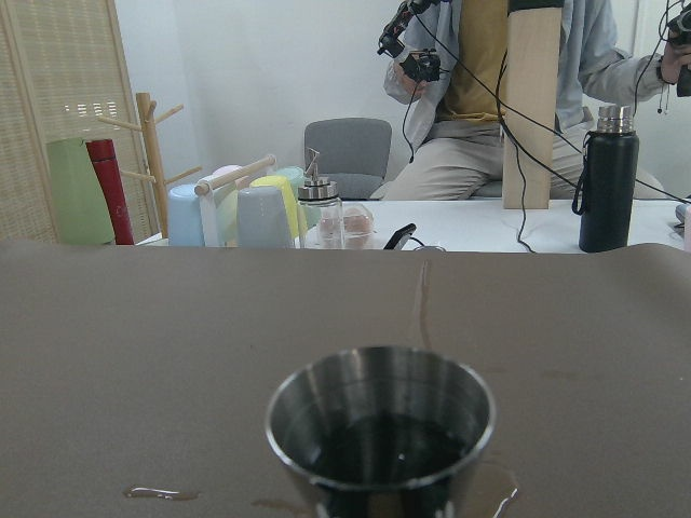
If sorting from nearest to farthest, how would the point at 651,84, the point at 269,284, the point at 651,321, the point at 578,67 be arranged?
the point at 651,321
the point at 269,284
the point at 651,84
the point at 578,67

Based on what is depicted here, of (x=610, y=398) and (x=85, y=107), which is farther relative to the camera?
(x=85, y=107)

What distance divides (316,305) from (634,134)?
0.593m

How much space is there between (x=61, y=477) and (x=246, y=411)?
99mm

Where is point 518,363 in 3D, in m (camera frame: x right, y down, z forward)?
(0.113, 0.067, 0.329)

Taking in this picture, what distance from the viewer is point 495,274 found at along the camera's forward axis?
474 mm

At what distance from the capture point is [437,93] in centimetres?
150.0

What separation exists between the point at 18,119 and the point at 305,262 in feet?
3.930

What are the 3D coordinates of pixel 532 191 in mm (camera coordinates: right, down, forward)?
(396, -149, 1065)

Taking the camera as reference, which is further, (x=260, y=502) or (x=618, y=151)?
(x=618, y=151)

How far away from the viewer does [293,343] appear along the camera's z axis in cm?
37.2

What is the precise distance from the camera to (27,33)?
52.69 inches

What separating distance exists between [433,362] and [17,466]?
8.93 inches

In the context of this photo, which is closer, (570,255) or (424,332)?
(424,332)

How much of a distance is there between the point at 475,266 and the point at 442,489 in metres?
0.346

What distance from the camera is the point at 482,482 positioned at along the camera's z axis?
235 millimetres

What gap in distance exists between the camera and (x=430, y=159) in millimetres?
1412

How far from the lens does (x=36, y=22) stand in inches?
53.62

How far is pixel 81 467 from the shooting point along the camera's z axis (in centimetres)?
26.1

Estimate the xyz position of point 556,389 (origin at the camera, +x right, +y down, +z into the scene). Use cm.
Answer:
(12.6, 7.6, 30.0)

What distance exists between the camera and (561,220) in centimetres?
98.6

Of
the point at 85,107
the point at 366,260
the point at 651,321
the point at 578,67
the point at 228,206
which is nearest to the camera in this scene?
the point at 651,321

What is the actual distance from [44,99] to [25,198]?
28.8cm
